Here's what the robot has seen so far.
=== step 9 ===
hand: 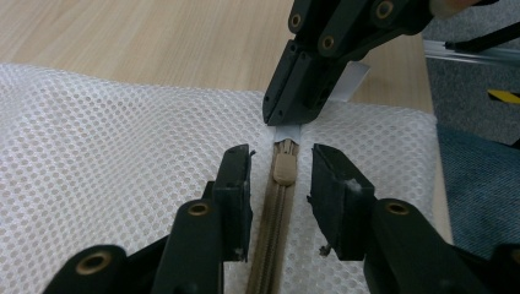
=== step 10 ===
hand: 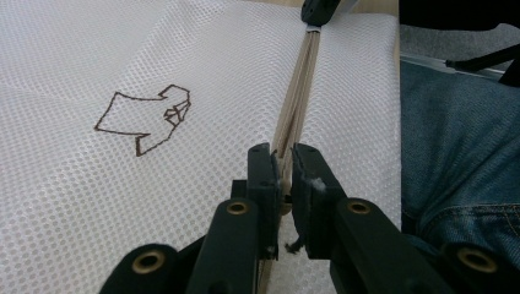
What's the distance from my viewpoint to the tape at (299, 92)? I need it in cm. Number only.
19.2
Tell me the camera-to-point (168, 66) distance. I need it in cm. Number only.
21.2
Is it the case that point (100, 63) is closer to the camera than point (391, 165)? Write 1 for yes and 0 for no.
0
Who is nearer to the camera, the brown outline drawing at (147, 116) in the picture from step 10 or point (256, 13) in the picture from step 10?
brown outline drawing at (147, 116) in the picture from step 10
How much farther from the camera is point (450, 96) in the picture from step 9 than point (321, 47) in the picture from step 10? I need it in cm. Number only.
70.3
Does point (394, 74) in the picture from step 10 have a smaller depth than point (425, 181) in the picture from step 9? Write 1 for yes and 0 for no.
0
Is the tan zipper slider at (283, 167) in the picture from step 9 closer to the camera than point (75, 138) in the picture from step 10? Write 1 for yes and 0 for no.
1
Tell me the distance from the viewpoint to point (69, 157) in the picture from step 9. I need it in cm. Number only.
13.3
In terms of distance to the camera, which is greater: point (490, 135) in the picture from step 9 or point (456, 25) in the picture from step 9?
point (456, 25) in the picture from step 9
